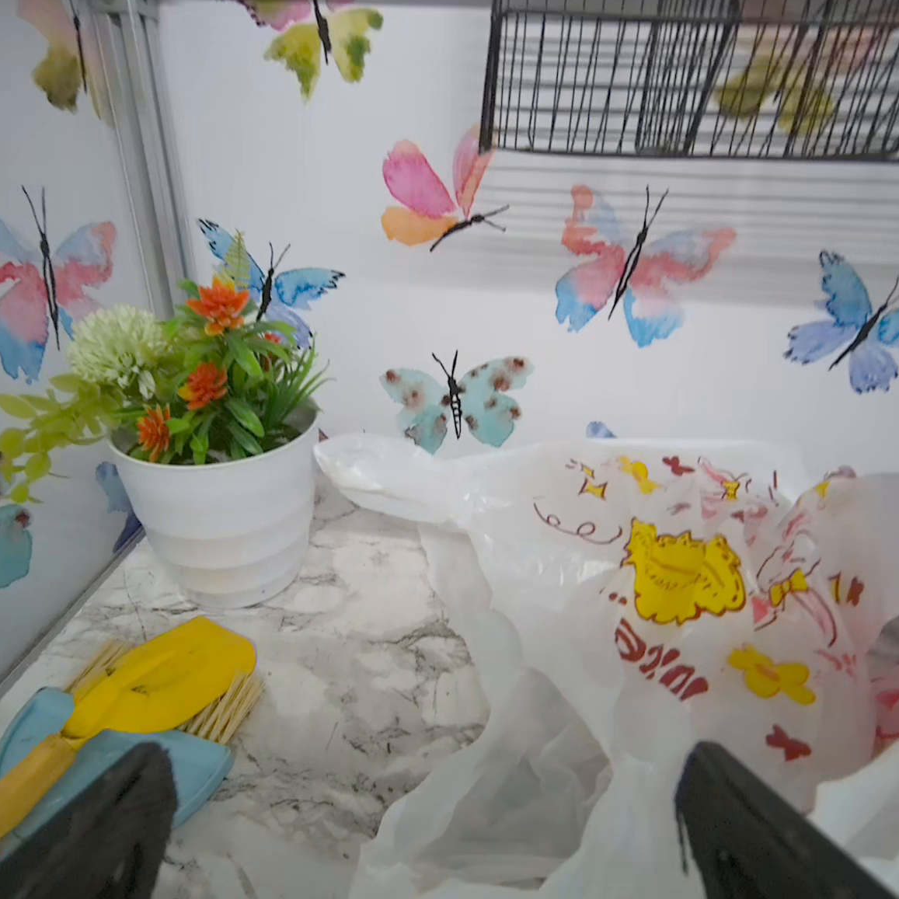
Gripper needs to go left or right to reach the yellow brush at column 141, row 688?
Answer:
left
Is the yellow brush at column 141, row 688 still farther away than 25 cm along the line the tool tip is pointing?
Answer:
nope
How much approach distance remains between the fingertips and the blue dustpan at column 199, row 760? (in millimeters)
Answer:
roughly 105 mm
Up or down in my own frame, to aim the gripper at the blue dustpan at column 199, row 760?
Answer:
down
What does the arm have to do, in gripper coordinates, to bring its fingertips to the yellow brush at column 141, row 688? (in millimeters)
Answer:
left: 147 mm, then down: 139 mm, then forward: 138 mm
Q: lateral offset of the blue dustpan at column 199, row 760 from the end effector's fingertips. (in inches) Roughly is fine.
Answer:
left: 4 in
